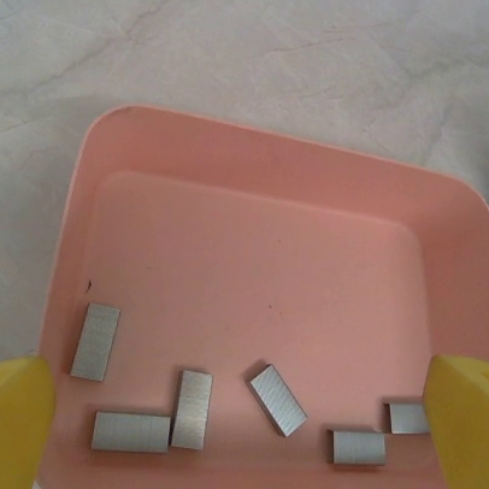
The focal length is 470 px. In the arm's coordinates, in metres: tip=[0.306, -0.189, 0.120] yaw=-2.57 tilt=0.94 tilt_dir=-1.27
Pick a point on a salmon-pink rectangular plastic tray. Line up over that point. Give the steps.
Salmon-pink rectangular plastic tray: at (246, 248)
Where the gripper would land: (148, 403)
Offset right in the image: about 0.039 m
Offset up in the image: about 0.065 m
Image right, in the arm's axes = (cos(yaw), sin(yaw)) = (cos(-2.57), sin(-2.57)) = (-0.841, -0.541)
Image up, in the arm's axes = (-sin(yaw), cos(yaw)) = (0.541, -0.841)
Move = offset right * image right + offset up * image up = 0.039 * (-0.841, -0.541) + 0.065 * (0.541, -0.841) = (0.002, -0.076) m
Target = tip + move = (0.306, -0.189) + (0.002, -0.076) = (0.308, -0.265) m
Length of the move = sqrt(0.002^2 + (-0.076)^2) = 0.076 m
Already lined up (within 0.02 m)? 0.076 >= 0.02, so no
